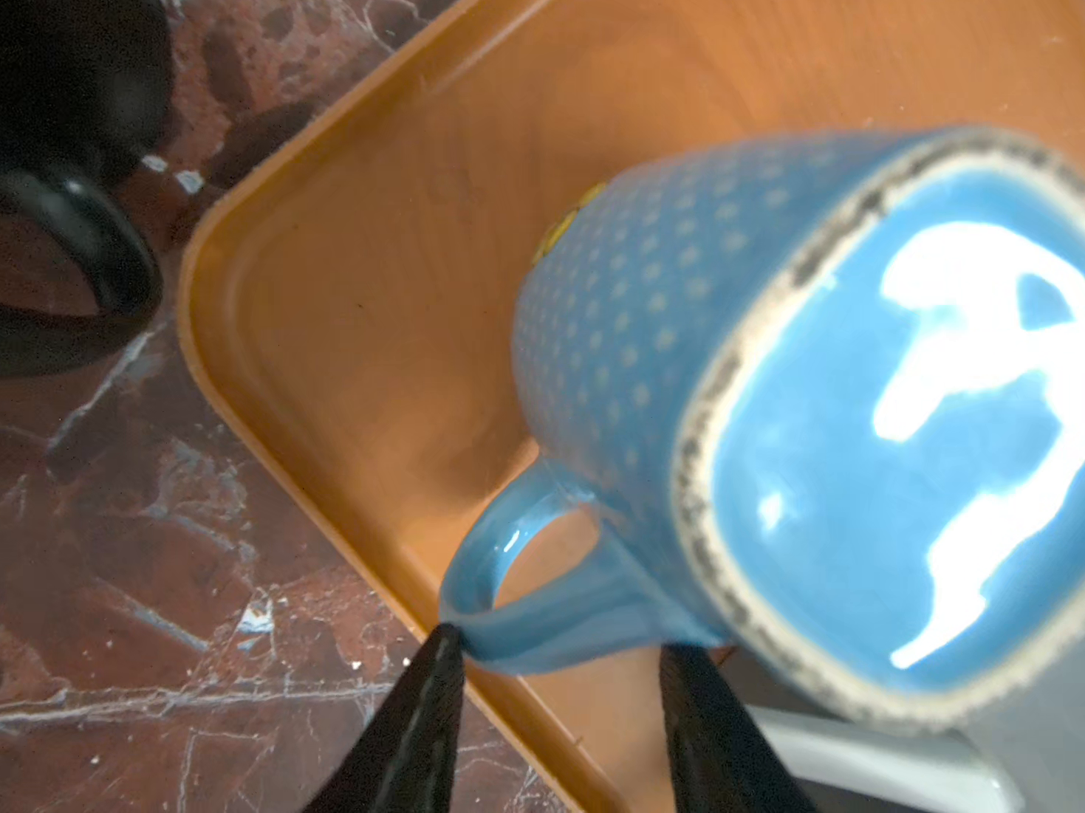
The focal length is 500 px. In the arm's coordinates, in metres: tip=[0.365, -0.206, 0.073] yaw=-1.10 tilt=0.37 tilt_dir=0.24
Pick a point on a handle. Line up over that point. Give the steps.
Handle: at (519, 630)
Going straight down, the gripper lands at: (541, 522)
Gap right in the picture ≈ -0.008 m
Gap up in the picture ≈ 0.013 m (as if seen from straight overhead; perspective puts the point's pixel below the landing spot)
Picture right, in the arm's axes = (cos(yaw), sin(yaw)) = (cos(-1.10), sin(-1.10)) = (0.454, -0.891)
Picture up, in the arm's axes = (-sin(yaw), cos(yaw)) = (0.891, 0.454)
Move = gap right × picture right + gap up × picture up = -0.008 × (0.454, -0.891) + 0.013 × (0.891, 0.454) = (0.008, 0.013) m
Goal = tip + move = (0.365, -0.206) + (0.008, 0.013) = (0.373, -0.193) m
Length of the move = √(0.008² + 0.013²) = 0.015 m
Lined up to begin with (within 0.02 m)? 0.015 < 0.02, so yes
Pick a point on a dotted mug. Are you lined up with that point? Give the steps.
Dotted mug: at (879, 325)
Going straight down, the gripper lands at: (541, 522)
Gap right in the picture ≈ 0.026 m
Gap up in the picture ≈ 0.060 m
Picture right, in the arm's axes = (cos(yaw), sin(yaw)) = (cos(-1.10), sin(-1.10)) = (0.454, -0.891)
Picture up, in the arm's axes = (-sin(yaw), cos(yaw)) = (0.891, 0.454)
Move = gap right × picture right + gap up × picture up = 0.026 × (0.454, -0.891) + 0.060 × (0.891, 0.454) = (0.065, 0.004) m
Goal = tip + move = (0.365, -0.206) + (0.065, 0.004) = (0.430, -0.202) m
Length of the move = √(0.065² + 0.004²) = 0.065 m
Lined up (within 0.02 m)? 0.065 ≥ 0.02, so no
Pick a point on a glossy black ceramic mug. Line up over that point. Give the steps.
Glossy black ceramic mug: at (12, 26)
Going straight down, the gripper lands at: (541, 522)
Gap right in the picture ≈ -0.099 m
Gap up in the picture ≈ 0.111 m
Picture right, in the arm's axes = (cos(yaw), sin(yaw)) = (cos(-1.10), sin(-1.10)) = (0.454, -0.891)
Picture up, in the arm's axes = (-sin(yaw), cos(yaw)) = (0.891, 0.454)
Move = gap right × picture right + gap up × picture up = -0.099 × (0.454, -0.891) + 0.111 × (0.891, 0.454) = (0.054, 0.139) m
Goal = tip + move = (0.365, -0.206) + (0.054, 0.139) = (0.419, -0.067) m
Length of the move = √(0.054² + 0.139²) = 0.149 m
Lined up to begin with (within 0.02 m)? 0.149 ≥ 0.02, so no
